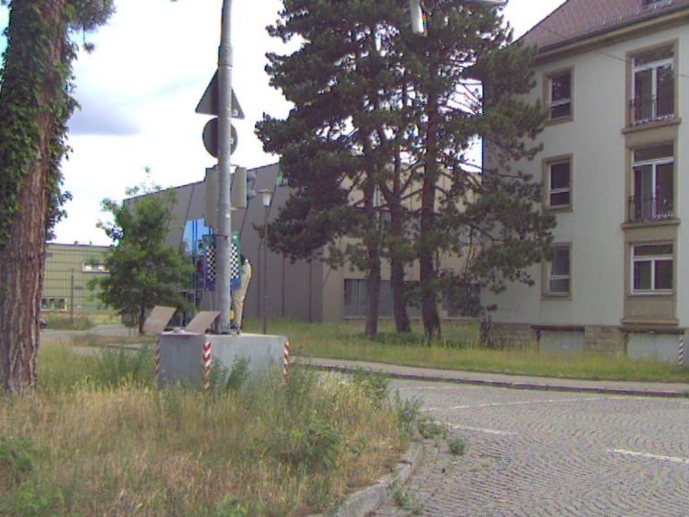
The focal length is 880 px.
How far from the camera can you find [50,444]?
23.8 ft

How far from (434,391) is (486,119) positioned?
18206mm

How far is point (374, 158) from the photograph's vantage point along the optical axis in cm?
3386

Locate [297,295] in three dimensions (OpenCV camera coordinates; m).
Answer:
(-2.79, 2.10, 51.03)

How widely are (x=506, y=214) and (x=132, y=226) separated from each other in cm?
1686

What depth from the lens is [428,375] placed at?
20189 millimetres

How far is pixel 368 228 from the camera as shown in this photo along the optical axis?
31876mm

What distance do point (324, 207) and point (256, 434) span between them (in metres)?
24.9

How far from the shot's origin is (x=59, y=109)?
414 inches

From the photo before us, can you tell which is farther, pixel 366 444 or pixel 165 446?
pixel 366 444

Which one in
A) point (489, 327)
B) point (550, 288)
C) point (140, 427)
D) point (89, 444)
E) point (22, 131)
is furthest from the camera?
point (489, 327)

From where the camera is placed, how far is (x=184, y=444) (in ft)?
24.5

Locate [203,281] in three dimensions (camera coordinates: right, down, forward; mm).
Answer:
(-2111, 331, 12852)

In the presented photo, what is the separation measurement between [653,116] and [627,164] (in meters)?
2.05

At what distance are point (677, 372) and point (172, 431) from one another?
15501mm

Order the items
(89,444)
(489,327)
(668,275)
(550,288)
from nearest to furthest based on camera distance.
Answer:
(89,444) → (668,275) → (550,288) → (489,327)

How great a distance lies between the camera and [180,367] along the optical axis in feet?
39.9

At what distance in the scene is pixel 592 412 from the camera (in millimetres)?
12863

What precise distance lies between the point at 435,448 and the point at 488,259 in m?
23.6

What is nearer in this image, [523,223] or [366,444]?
[366,444]

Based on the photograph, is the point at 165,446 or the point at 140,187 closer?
the point at 165,446

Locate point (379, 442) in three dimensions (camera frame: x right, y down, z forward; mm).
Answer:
(326, 1743, 8605)

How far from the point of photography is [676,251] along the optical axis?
32916 millimetres
